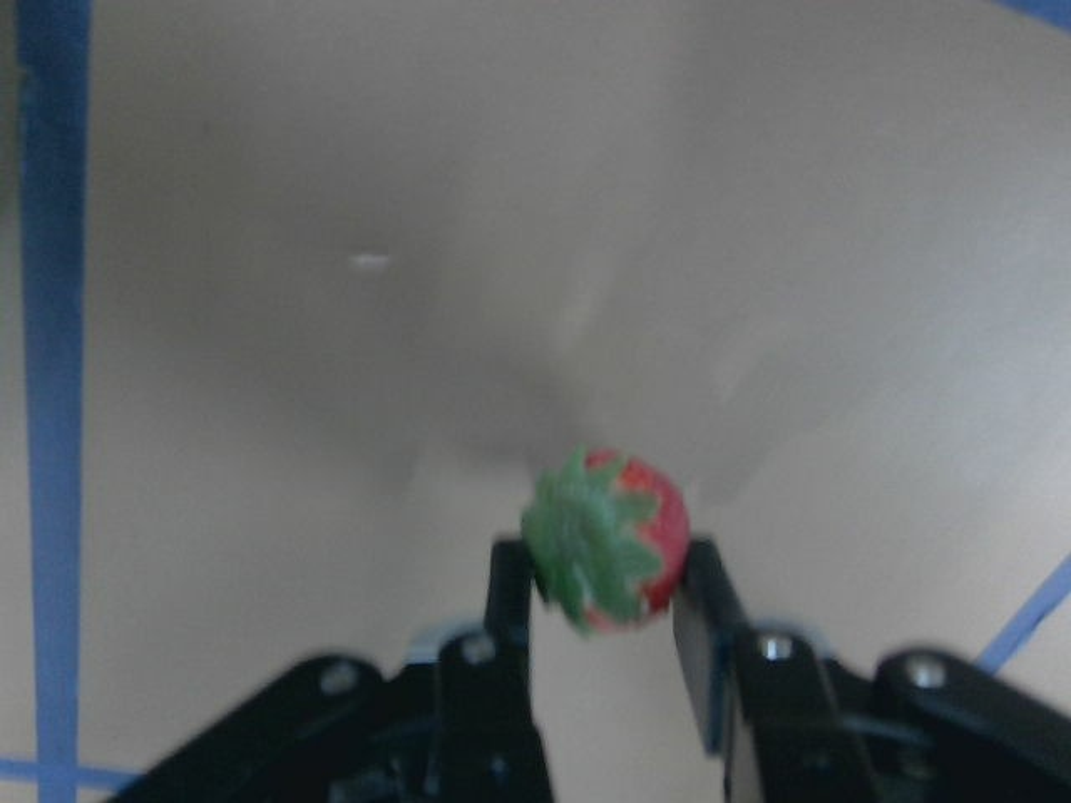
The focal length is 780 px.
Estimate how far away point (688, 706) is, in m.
0.212
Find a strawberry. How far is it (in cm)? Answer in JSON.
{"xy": [604, 526], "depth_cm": 13.7}
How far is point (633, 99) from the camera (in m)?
0.123
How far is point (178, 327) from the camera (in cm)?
13.8
